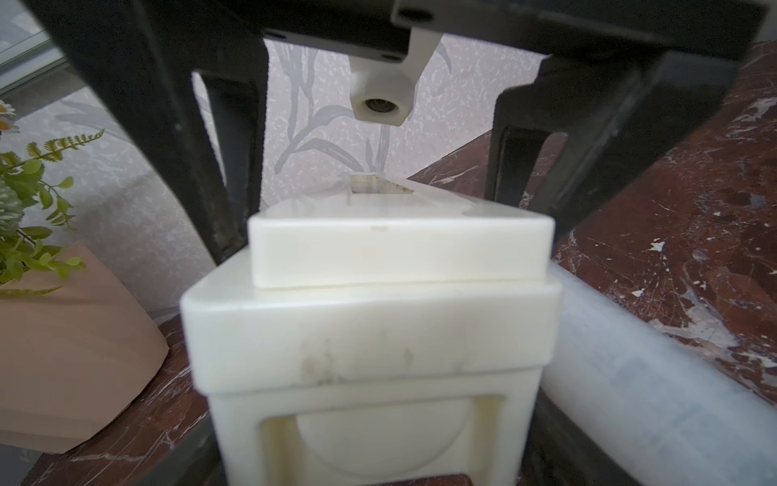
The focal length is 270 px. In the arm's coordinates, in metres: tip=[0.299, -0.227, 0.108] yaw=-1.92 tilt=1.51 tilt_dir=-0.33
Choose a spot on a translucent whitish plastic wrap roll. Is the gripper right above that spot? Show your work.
Translucent whitish plastic wrap roll: pixel (684, 427)
Spot straight below the gripper: (387, 395)
Offset right in the image: about 0.093 m
Offset up in the image: about -0.005 m
Image right, in the arm's axes = (cos(yaw), sin(yaw)) = (cos(-1.92), sin(-1.92)) = (-0.342, -0.940)
Image up, in the arm's axes = (-sin(yaw), cos(yaw)) = (0.940, -0.342)
Move = offset right * image right + offset up * image up = 0.093 * (-0.342, -0.940) + (-0.005) * (0.940, -0.342) = (-0.037, -0.086) m
New position = tip + move = (0.299, -0.227) + (-0.037, -0.086) = (0.262, -0.313) m
Distance to move = sqrt((-0.037)^2 + (-0.086)^2) = 0.094 m
Lined up (within 0.02 m)? 0.094 >= 0.02, so no
